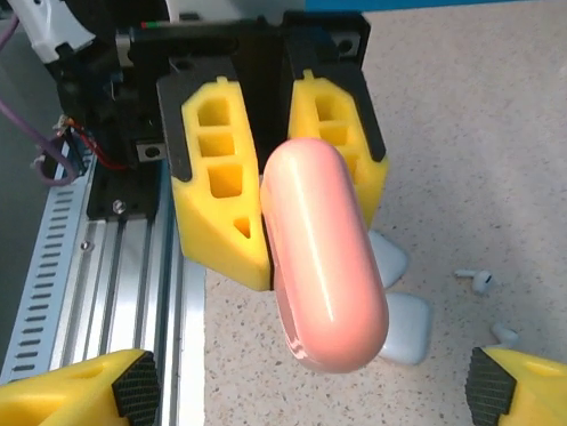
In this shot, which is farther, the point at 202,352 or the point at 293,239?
the point at 202,352

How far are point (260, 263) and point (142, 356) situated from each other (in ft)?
0.144

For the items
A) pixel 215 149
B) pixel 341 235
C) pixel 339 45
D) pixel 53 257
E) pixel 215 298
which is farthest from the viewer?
pixel 53 257

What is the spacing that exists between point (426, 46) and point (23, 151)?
53.9 cm

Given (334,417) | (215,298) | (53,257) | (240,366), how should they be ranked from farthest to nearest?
(53,257) → (215,298) → (240,366) → (334,417)

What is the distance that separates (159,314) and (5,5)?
571 mm

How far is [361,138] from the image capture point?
0.477 feet

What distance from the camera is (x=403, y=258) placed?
413mm

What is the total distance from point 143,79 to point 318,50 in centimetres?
6.4

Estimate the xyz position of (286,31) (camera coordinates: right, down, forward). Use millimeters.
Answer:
(1, -66, 161)

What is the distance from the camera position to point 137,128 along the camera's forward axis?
0.179 meters

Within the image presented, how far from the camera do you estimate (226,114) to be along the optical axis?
0.143m

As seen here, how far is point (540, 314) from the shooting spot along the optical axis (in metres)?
0.390

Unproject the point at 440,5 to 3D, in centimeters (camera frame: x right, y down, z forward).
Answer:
(24.8, -32.7, 68.2)

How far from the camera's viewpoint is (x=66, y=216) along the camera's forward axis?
47.9 centimetres

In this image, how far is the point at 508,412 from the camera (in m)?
0.074

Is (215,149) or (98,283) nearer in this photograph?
(215,149)

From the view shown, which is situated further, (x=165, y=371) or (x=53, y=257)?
(x=53, y=257)

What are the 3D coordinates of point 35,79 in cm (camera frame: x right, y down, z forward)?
(-33.8, -18.2, 61.9)

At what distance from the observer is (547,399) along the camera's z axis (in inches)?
2.56

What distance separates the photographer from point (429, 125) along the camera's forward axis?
1.730 feet

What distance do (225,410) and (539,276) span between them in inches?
12.13

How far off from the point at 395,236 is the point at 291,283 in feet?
1.173
